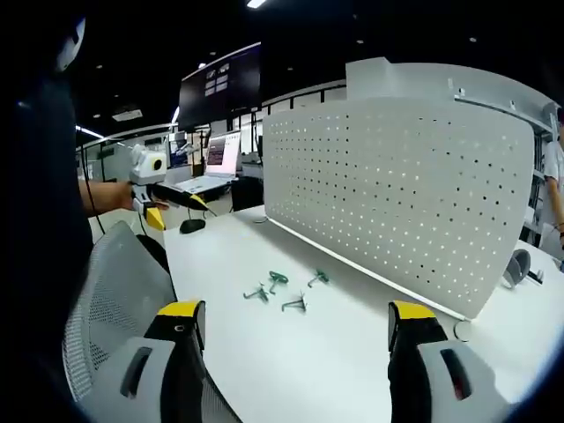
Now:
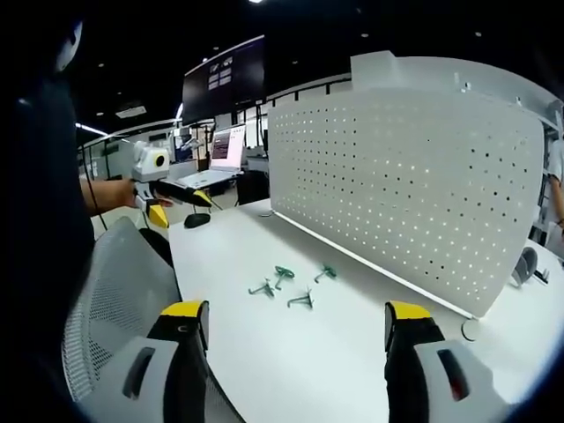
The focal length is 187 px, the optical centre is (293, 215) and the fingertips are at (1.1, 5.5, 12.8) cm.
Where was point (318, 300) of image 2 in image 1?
[311, 304]
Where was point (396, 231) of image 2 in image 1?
[387, 236]
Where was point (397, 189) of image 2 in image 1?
[388, 195]
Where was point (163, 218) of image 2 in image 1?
[160, 220]
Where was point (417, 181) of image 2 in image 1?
[407, 187]
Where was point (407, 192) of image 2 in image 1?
[398, 199]
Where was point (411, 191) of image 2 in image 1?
[401, 198]
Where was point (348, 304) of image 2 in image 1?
[341, 308]
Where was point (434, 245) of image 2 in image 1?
[424, 250]
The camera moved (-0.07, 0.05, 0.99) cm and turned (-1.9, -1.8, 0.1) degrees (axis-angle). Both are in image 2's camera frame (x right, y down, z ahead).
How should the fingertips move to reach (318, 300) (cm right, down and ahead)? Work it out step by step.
In image 1: (311, 304)
Lens distortion: small
Without the rotation = (311, 304) rotated by (1.9, 1.8, -0.1) degrees = (317, 297)
Parallax in y = 297 - 300 = -3 px, too small to triangulate
Depth by eye ≈ 30.5 cm
Right of the camera ≈ 4.4 cm
Down from the camera ≈ 15.1 cm
From the fingertips = (right, down, depth) - fingertips = (4.4, 15.1, 30.5) - (1.1, 5.5, 12.8) = (3.3, 9.6, 17.7) cm
Between the fingers? no
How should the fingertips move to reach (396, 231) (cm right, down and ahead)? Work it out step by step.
In image 1: (387, 236)
Lens distortion: too large to triangulate
Depth by eye ≈ 31.9 cm
Right of the camera ≈ 19.8 cm
Down from the camera ≈ 3.0 cm
From the fingertips = (right, down, depth) - fingertips = (19.8, 3.0, 31.9) - (1.1, 5.5, 12.8) = (18.7, -2.5, 19.1) cm
Between the fingers? no
